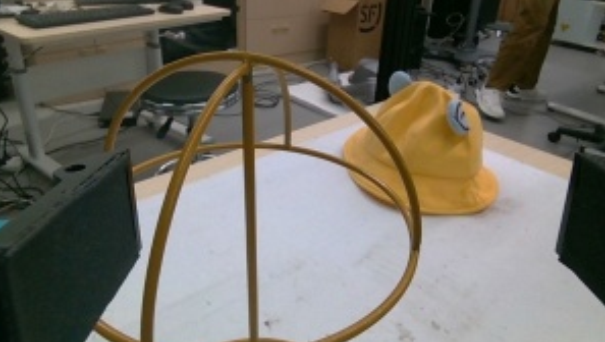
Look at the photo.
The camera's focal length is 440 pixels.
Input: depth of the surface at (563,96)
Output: 10.1 feet.
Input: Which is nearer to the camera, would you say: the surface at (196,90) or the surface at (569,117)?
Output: The surface at (196,90).
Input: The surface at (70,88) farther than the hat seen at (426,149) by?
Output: 4.3 feet.
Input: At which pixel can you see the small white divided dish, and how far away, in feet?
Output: I don't see a small white divided dish.
